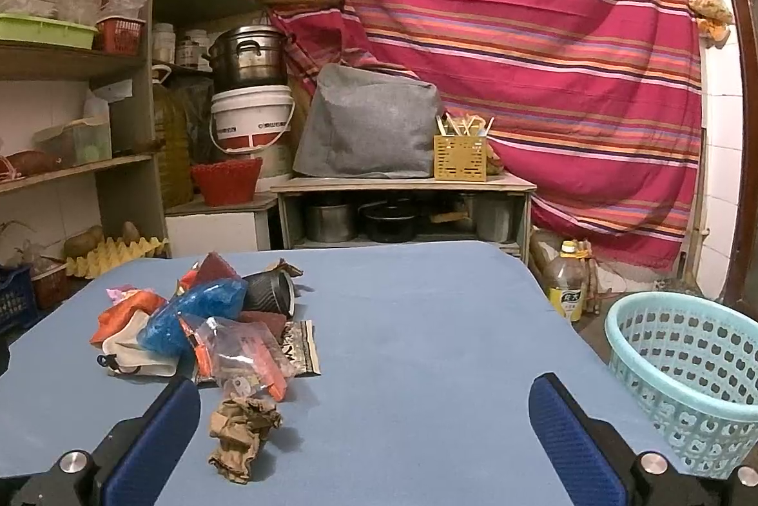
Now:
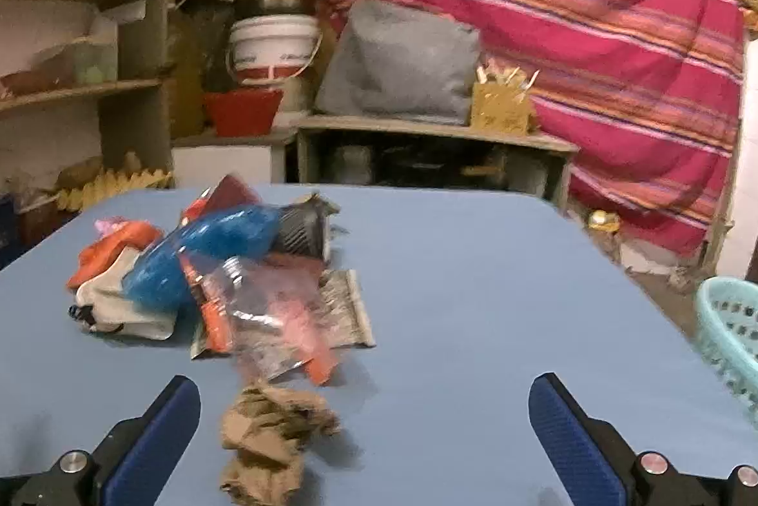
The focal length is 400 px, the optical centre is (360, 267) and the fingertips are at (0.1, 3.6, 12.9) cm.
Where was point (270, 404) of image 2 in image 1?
[241, 409]
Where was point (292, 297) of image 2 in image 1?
[259, 342]
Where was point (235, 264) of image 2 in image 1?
[213, 321]
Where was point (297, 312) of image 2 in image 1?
[262, 352]
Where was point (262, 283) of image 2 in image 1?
[236, 334]
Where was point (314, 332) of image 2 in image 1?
[275, 366]
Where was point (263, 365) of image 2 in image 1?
[239, 389]
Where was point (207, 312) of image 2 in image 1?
[198, 354]
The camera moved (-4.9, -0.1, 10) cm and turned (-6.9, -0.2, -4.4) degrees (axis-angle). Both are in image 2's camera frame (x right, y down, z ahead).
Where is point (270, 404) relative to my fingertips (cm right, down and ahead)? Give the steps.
Match in image 1: (241, 409)
Lens distortion: too large to triangulate
Depth by eye ≈ 17.5 cm
Right of the camera ≈ -4.2 cm
Down from the camera ≈ 6.4 cm
From the fingertips = (right, down, depth) − fingertips = (-4.2, 6.4, 17.5) − (0.1, 3.6, 12.9) = (-4.3, 2.8, 4.6) cm
If I closed now, would that point be between the fingertips? no
